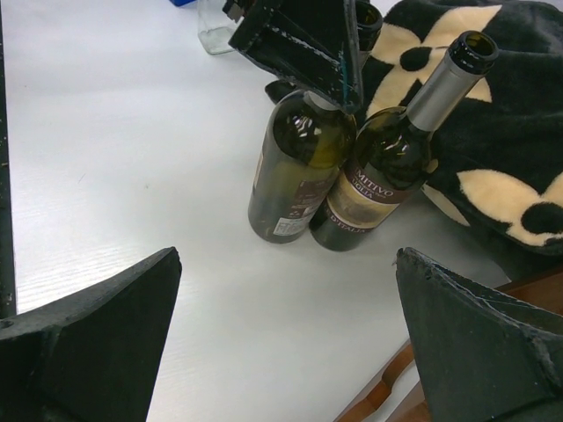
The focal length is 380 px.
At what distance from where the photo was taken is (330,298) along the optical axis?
446 millimetres

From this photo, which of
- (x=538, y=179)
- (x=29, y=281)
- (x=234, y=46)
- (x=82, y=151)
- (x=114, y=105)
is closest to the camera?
(x=234, y=46)

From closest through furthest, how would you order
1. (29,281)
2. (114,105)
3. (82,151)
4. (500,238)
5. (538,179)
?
(538,179) → (500,238) → (29,281) → (82,151) → (114,105)

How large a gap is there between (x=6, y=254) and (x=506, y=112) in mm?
511

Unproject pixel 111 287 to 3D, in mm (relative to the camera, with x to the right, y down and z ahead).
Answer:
(-45, 20, 101)

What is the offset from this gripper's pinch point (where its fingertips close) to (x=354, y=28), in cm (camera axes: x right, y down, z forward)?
(3.5, -11.0, 4.3)

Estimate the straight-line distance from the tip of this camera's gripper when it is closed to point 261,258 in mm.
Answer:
306

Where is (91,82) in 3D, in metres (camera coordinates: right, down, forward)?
(-0.255, -0.173, 0.514)

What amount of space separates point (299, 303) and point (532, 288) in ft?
0.765

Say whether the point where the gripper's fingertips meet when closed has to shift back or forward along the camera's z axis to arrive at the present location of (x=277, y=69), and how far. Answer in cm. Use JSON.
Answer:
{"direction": "forward", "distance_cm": 6.8}

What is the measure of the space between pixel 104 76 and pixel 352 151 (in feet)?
1.259

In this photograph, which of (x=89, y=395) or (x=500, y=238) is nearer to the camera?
(x=89, y=395)

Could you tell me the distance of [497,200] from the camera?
0.314 metres

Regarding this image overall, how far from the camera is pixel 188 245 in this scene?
442 millimetres

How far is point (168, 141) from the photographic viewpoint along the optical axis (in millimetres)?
497

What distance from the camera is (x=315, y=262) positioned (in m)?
0.461

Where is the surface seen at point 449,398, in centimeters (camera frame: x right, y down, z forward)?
(4.4, 5.0, 9.9)

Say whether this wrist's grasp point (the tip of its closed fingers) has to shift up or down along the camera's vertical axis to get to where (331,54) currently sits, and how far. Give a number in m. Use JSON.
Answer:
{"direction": "up", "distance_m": 0.102}

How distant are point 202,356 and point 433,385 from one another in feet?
1.072

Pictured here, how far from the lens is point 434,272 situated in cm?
11.0

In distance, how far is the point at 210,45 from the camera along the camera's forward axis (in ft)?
1.902

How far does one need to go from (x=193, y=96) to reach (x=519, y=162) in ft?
1.347

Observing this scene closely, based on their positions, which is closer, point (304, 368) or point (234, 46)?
point (234, 46)

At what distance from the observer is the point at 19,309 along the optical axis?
38.4 centimetres

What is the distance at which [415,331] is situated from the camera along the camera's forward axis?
0.412 ft

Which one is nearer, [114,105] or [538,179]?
[538,179]

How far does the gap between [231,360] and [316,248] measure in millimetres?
163
